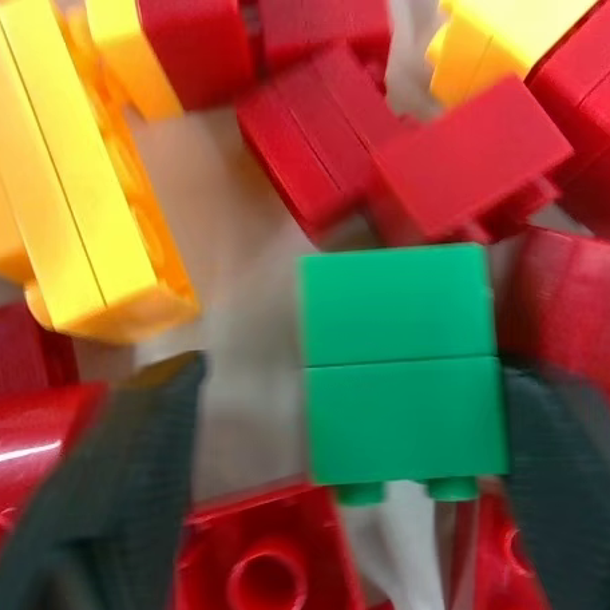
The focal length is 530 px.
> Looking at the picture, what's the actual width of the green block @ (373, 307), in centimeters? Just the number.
1.9
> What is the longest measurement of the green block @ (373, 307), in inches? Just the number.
1.2
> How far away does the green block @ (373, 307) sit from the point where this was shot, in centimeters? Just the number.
8.8
